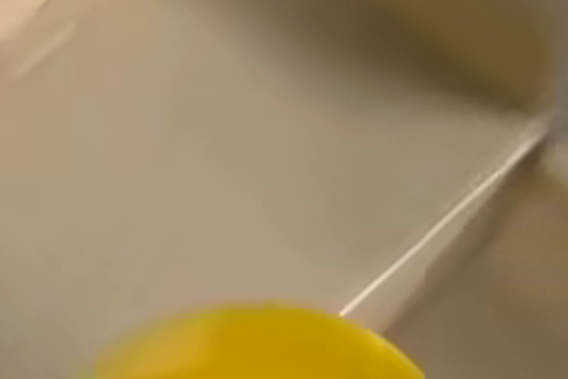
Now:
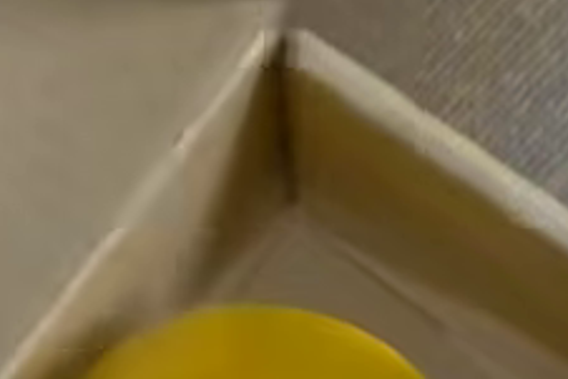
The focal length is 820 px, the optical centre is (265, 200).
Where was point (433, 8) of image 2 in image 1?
[565, 121]
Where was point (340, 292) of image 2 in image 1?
[478, 303]
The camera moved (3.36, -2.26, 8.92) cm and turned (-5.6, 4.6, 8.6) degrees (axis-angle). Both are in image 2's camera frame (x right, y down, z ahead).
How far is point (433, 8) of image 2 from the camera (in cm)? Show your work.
Match in image 1: (565, 121)
Lens distortion: small
Corrected for the turn = (565, 121) rotated by (5.6, -4.6, -8.6) degrees = (476, 3)
Disparity in x = 476 - 433 = 43 px
Pixels from centre = 476 - 265 = 211 px
Depth = (focal length · move right - pixels from centre · move ahead) / disparity = (820 · 3.36 - 211 · 8.92) / 43 = (2755.2 - 1882.12) / 43 = 873.08 / 43 = 20.3 cm
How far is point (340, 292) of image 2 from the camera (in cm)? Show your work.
Match in image 1: (478, 303)
Lens distortion: small
Corrected for the turn = (478, 303) rotated by (5.6, -4.6, -8.6) degrees = (415, 194)
Disparity in y = 194 - 292 = -98 px
Pixels from centre = 194 - 200 = -6 px
Depth = (focal length · move down - pixels from centre · move ahead) / disparity = (820 · (-2.26) - (-6) · 8.92) / (-98) = (-1853.2 - (-53.52)) / (-98) = -1799.68 / (-98) = 18.4 cm
